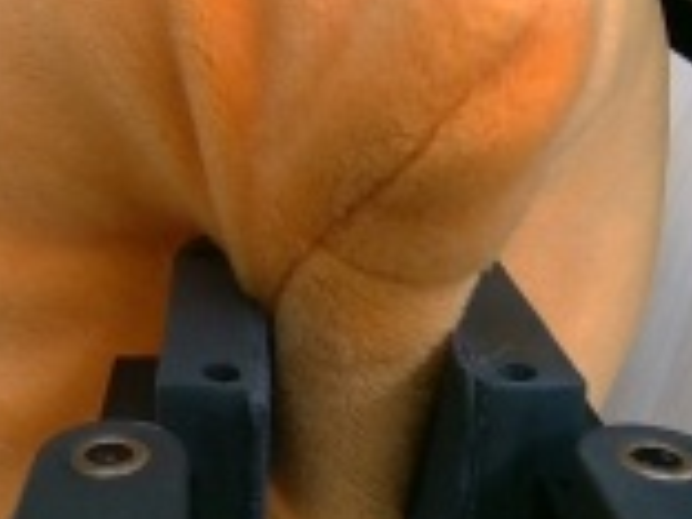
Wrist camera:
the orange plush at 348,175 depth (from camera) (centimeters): 7.9
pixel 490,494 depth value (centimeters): 8.1
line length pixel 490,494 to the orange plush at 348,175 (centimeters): 2.9
